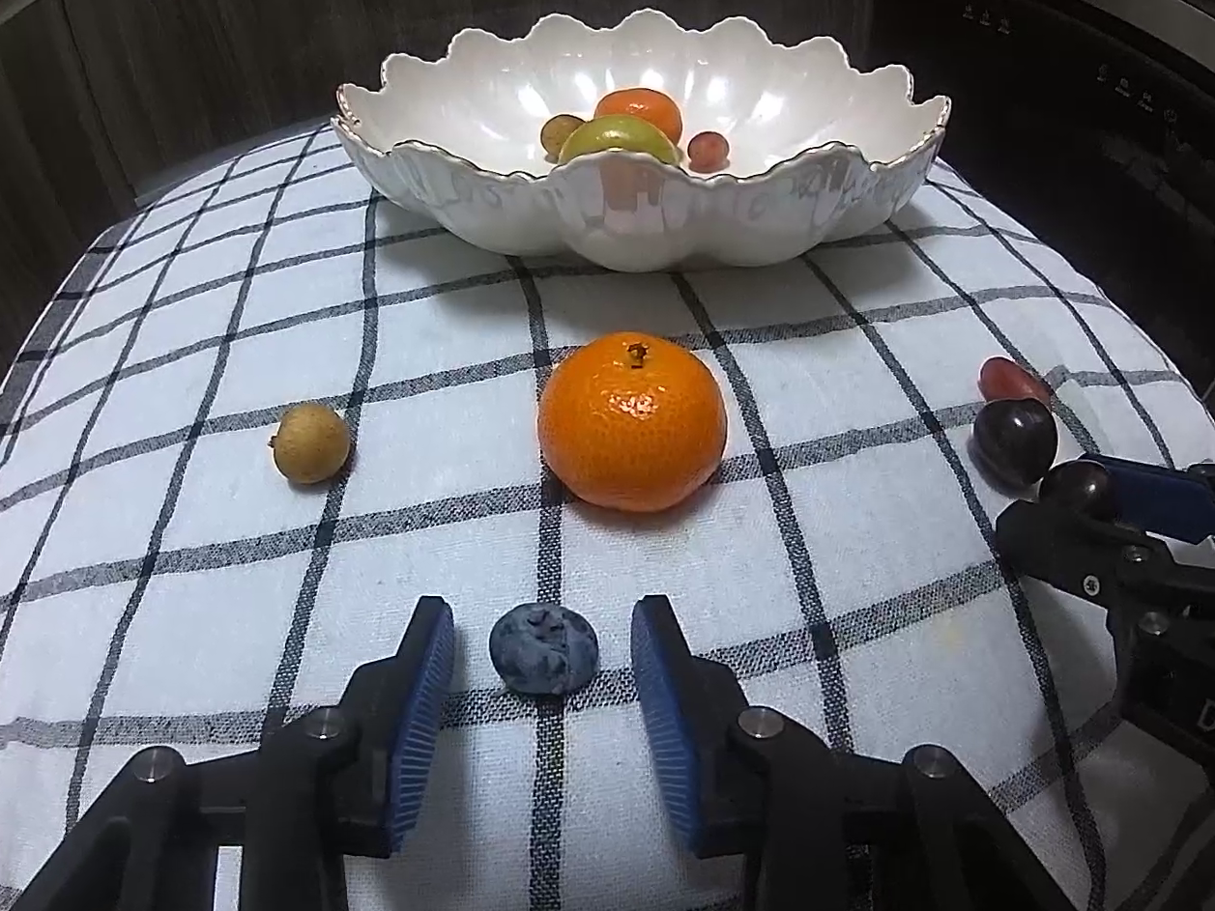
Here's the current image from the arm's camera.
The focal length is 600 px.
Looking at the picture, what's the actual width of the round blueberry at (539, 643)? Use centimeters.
Somewhere near 2 cm.
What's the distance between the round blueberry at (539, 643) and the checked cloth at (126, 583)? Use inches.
5 in or so.
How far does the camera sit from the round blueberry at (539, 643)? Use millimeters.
The camera is 113 mm from the round blueberry at (539, 643).
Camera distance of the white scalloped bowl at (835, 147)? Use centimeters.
That's 13 cm.
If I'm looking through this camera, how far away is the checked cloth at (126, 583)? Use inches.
It's about 6 in away.
